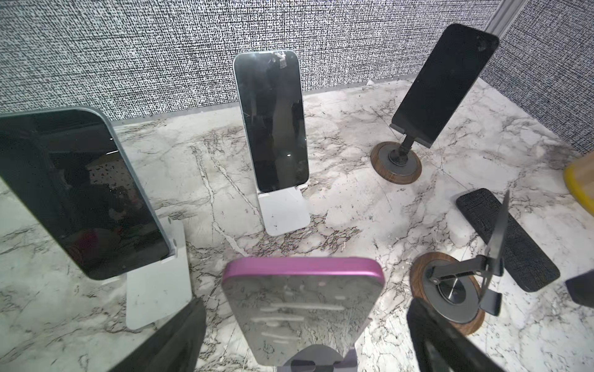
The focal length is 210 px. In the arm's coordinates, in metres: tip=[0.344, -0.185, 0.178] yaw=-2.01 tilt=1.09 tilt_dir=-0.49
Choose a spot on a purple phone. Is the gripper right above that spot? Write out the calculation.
Purple phone: at (302, 306)
Spot straight below the gripper: (303, 307)
Offset right in the picture ≈ 0.000 m
Offset up in the picture ≈ 0.000 m
Picture right, in the arm's axes = (cos(yaw), sin(yaw)) = (cos(-2.01), sin(-2.01)) = (-0.425, -0.905)
Picture up, in the arm's axes = (-sin(yaw), cos(yaw)) = (0.905, -0.425)
Move = offset right * picture right + offset up * picture up = 0.000 * (-0.425, -0.905) + 0.000 * (0.905, -0.425) = (0.000, 0.000) m
Target = tip + move = (0.344, -0.185) + (0.000, 0.000) = (0.344, -0.185) m
Length of the move = sqrt(0.000^2 + 0.000^2) = 0.000 m
Lined up (within 0.02 m)? 0.000 < 0.02, so yes
